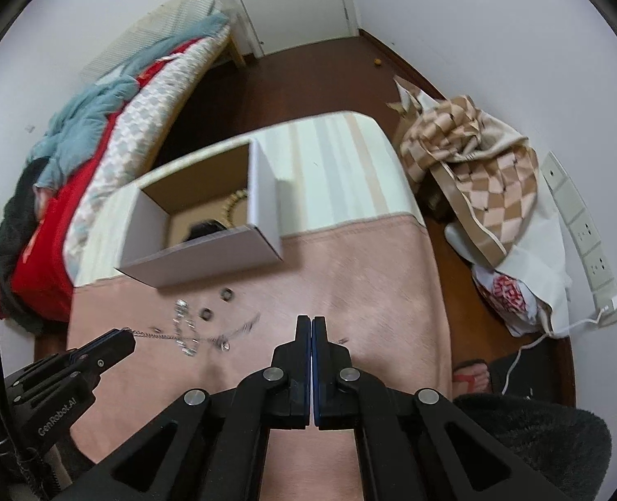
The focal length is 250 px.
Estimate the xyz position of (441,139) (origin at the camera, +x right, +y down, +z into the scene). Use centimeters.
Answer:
(32.9, -28.1, 52.5)

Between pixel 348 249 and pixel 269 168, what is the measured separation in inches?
5.38

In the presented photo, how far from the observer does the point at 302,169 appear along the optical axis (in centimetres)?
31.0

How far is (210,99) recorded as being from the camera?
1.50 metres

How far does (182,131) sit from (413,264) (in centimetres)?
165.2

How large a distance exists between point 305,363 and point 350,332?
0.441ft

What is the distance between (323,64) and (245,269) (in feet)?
5.63

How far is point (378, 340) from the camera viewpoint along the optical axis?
7.99 inches

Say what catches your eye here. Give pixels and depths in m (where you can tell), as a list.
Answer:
- chain (181, 334)
- checkered cloth bag (476, 176): 0.532 m
- power strip (578, 225)
- striped cloth (333, 164): 0.300 m

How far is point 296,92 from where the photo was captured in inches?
48.78

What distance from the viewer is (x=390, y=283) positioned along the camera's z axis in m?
0.22

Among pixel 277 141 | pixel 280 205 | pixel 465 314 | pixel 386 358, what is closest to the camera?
pixel 386 358

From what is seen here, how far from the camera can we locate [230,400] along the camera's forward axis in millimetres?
67

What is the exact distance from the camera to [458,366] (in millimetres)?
505

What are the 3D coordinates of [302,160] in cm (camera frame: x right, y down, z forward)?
(-0.7, -11.7, 31.7)

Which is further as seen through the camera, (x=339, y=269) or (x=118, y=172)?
(x=118, y=172)

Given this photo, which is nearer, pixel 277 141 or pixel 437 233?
pixel 277 141

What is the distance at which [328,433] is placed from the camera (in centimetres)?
17.5
